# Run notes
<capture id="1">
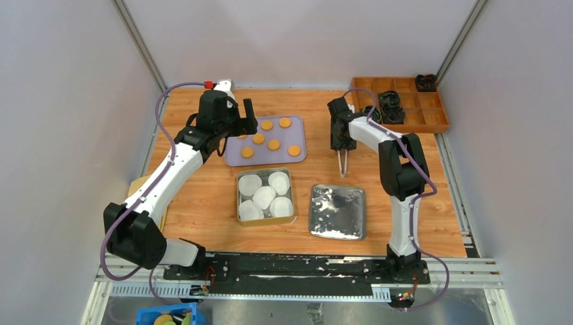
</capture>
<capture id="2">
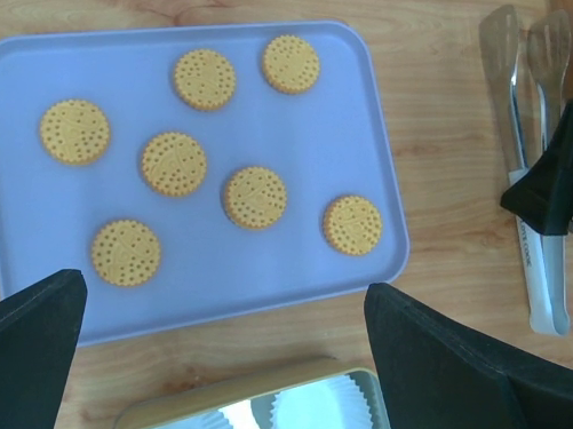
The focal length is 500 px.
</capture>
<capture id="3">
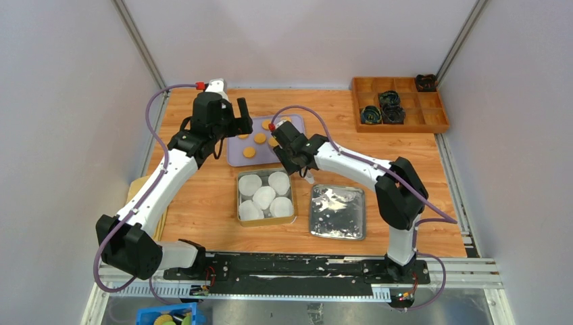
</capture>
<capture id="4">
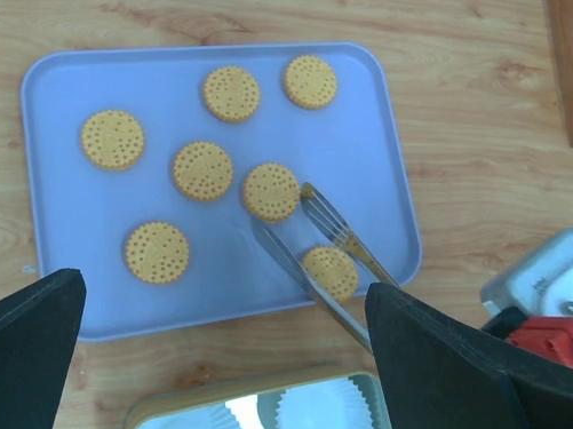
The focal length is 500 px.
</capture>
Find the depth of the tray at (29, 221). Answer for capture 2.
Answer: 0.343 metres.
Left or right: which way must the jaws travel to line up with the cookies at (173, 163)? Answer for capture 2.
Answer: Left.
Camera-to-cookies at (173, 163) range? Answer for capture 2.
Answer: 0.364 metres.
